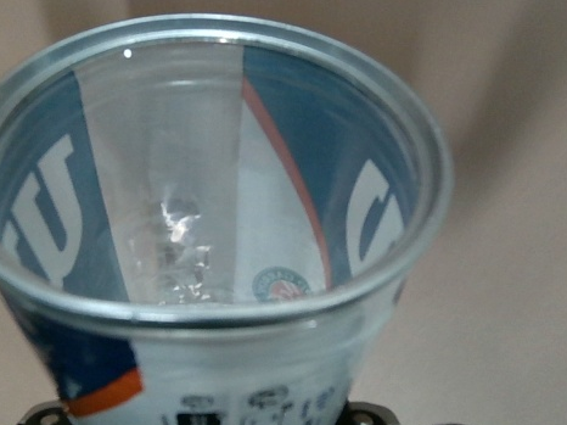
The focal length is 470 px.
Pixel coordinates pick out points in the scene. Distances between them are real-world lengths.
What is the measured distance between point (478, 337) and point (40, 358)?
0.538ft

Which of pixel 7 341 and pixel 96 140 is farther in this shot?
pixel 7 341

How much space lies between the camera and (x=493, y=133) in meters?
0.13

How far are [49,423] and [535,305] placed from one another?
6.37 inches

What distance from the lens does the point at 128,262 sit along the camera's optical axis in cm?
14.8

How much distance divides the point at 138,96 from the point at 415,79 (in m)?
0.07

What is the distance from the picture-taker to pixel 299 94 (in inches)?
4.95

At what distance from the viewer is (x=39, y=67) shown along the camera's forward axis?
0.11 m

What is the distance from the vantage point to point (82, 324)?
63 mm

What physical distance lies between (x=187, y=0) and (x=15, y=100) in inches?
1.88

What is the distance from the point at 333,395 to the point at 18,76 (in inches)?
3.87

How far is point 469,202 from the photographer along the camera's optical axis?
149 millimetres

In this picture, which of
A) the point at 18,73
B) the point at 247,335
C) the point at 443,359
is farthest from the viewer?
the point at 443,359

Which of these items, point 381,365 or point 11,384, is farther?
point 11,384

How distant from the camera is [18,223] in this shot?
0.334ft

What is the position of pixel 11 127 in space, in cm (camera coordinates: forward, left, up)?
(10.2, 6.2, 1.9)

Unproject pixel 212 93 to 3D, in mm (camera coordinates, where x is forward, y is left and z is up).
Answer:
(129, 20, 33)

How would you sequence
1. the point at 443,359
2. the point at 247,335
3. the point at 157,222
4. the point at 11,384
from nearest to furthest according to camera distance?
the point at 247,335 → the point at 157,222 → the point at 443,359 → the point at 11,384

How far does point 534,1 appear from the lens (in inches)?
4.40

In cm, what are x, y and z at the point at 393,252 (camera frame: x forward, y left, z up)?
(10.5, -2.4, -0.9)

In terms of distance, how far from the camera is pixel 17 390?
9.66 inches

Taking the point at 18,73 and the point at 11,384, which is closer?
the point at 18,73

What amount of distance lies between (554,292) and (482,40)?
99 millimetres
